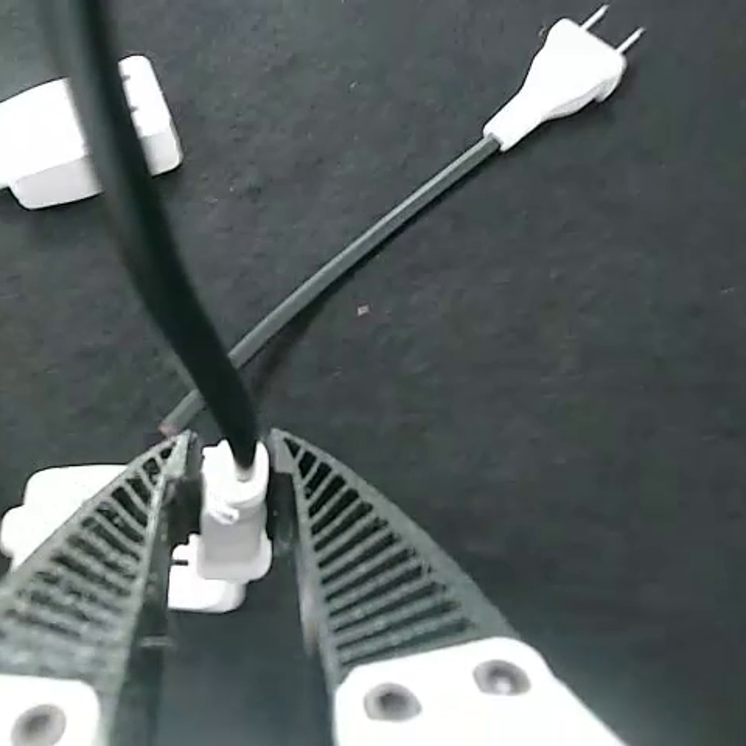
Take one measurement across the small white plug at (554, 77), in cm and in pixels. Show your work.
Actual span ≈ 2.0 cm
Edges: (533, 62), (591, 102)
Apparent span = √((591 − 533)² + (102 − 62)²) = 70 px
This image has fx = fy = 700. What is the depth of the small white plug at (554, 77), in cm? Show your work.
Depth = focal length × actual span ÷ apparent span = 700 × 2.0 ÷ 70 = 20.0 cm
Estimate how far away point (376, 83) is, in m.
0.22
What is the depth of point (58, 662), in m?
0.08
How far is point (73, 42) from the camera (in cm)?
6.8
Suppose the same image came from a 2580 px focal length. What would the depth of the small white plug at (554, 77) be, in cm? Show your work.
Depth = focal length × actual span ÷ apparent span = 2580 × 2.0 ÷ 70 = 73.7 cm
